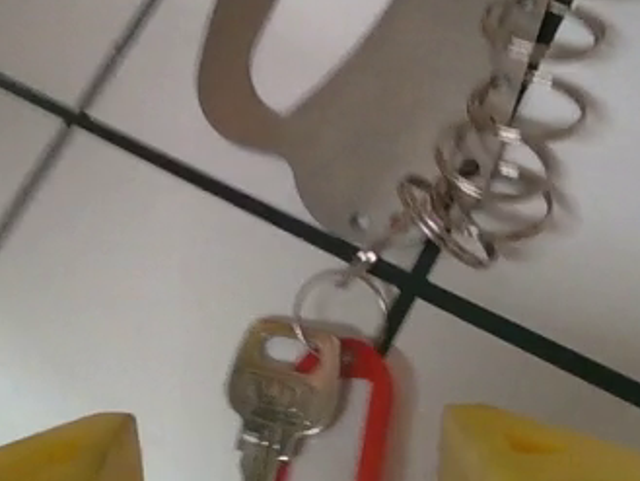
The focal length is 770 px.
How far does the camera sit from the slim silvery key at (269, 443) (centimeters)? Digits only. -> 15.2
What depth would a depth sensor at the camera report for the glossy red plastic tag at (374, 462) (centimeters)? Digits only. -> 14.4
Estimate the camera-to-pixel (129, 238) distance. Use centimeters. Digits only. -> 17.8
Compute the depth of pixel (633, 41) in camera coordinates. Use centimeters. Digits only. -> 15.7
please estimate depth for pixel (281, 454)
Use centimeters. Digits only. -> 15.1
